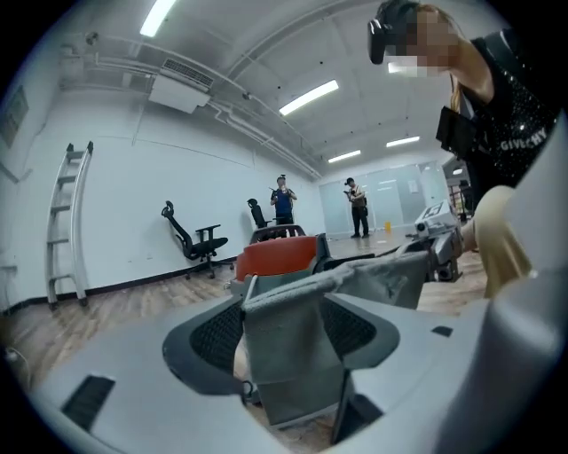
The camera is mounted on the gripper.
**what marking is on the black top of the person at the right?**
White lettering reading GIVENCHY

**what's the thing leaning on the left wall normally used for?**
It's a ladder, used for climbing up to reach high places.

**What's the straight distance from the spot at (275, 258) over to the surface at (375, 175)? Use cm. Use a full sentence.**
A straight line from the spot at (275, 258) to the surface at (375, 175) would be 639 centimetres long.

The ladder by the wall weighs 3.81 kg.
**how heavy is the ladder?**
3.81 kg

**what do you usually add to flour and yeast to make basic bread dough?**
Water and a little salt

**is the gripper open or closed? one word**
Open

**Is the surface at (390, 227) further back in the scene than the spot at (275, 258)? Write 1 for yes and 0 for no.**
1

